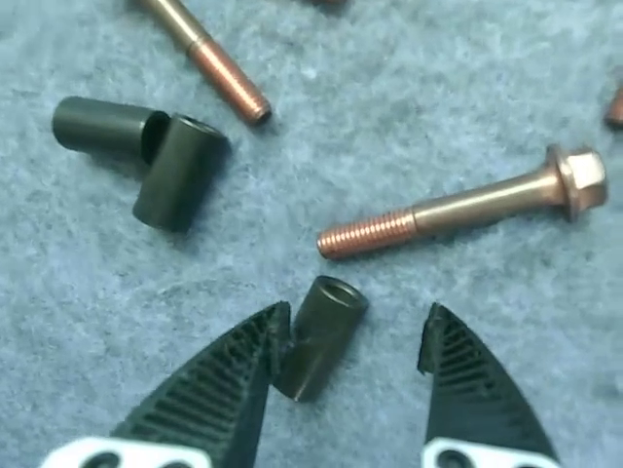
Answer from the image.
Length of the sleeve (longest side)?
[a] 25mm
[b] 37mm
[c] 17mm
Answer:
b
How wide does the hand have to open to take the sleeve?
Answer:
16mm
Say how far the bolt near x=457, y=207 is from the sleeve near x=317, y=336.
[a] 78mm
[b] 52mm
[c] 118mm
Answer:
b
